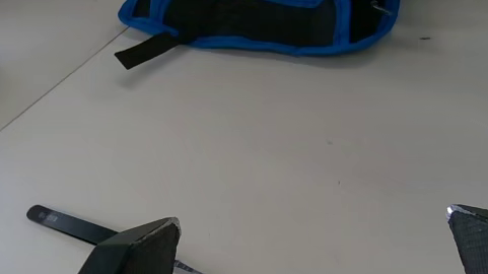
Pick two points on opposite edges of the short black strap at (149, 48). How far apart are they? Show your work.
Actual size ≈ 4.7 cm
Edges: (121, 61), (175, 37)
Size in the image = sqrt((175 - 121)^2 + (61 - 37)^2) = 59 px
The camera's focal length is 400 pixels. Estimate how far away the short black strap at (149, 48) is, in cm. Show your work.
Distance = focal length * actual size / size in the image = 400 * 4.7 / 59 = 31.9 cm
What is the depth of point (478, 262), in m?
0.09
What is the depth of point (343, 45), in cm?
28.3
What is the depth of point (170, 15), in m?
0.33
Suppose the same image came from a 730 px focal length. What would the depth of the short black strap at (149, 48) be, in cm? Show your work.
Distance = focal length * actual size / size in the image = 730 * 4.7 / 59 = 58.2 cm
